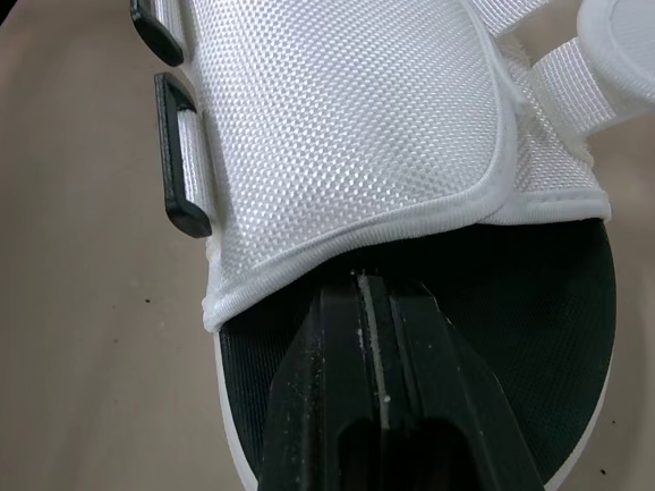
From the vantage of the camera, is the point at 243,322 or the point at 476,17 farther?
the point at 476,17

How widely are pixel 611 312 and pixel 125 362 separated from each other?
12.8 centimetres

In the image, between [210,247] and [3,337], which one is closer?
[210,247]

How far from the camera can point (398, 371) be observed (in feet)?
0.206

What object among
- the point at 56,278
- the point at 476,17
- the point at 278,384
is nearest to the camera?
the point at 278,384

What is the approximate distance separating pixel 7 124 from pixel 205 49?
0.472 feet

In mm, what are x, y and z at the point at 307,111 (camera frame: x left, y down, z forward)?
(4, -26, 88)

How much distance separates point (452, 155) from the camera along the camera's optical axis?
0.282 ft

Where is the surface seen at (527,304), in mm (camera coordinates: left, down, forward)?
(-47, 14, 103)

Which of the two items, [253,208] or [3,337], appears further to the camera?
[3,337]

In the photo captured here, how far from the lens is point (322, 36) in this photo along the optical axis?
0.312 feet

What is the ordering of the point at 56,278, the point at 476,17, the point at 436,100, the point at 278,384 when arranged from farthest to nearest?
the point at 56,278, the point at 476,17, the point at 436,100, the point at 278,384

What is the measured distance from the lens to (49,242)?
0.153 metres

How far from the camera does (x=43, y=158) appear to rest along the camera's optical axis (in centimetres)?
17.7

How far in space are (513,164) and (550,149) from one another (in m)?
0.019

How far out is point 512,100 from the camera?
0.101 metres

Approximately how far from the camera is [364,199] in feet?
0.261

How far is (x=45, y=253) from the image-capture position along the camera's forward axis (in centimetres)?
15.1

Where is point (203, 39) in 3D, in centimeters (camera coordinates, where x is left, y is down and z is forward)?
(2.8, -4.7, 10.0)

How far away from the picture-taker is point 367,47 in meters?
0.096

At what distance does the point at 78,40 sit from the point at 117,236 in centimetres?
13.7

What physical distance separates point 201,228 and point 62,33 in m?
0.217

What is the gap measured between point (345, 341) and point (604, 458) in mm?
85
